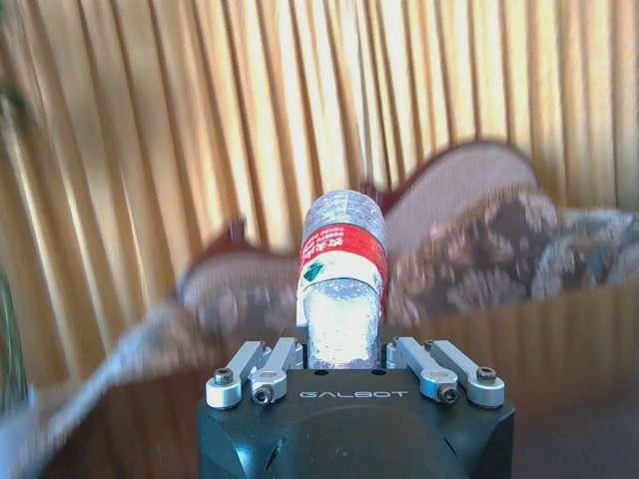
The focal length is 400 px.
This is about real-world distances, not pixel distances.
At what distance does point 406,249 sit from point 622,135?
181.3 cm

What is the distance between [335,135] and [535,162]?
1241 mm

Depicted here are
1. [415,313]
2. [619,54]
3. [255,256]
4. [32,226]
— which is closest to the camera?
[415,313]

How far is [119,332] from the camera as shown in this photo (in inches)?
84.10

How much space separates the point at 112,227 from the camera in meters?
2.08

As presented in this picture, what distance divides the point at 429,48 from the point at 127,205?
187.4 cm

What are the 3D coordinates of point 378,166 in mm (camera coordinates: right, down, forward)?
(328, -443, 2221)

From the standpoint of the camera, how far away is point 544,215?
1.50m

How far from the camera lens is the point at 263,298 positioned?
1408mm

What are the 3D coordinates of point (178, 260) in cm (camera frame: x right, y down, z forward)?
(-78.6, 9.1, 216.5)

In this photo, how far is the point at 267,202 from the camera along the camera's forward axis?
216.1 centimetres

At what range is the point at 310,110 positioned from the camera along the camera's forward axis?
2.12m

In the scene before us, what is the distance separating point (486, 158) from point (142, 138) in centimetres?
169.2

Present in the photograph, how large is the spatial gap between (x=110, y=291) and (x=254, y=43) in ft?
5.00

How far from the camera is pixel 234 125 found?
2080mm

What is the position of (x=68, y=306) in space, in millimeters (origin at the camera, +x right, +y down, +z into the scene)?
(-1338, 331, 2069)

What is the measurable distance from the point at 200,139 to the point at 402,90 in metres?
1.15

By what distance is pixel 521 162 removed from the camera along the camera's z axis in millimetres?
1736

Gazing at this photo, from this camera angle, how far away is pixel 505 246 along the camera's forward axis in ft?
4.86

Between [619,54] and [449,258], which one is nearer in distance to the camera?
[449,258]

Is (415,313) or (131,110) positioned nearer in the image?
(415,313)

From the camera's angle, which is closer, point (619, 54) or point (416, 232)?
point (416, 232)

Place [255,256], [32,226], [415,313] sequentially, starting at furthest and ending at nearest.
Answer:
[32,226]
[255,256]
[415,313]
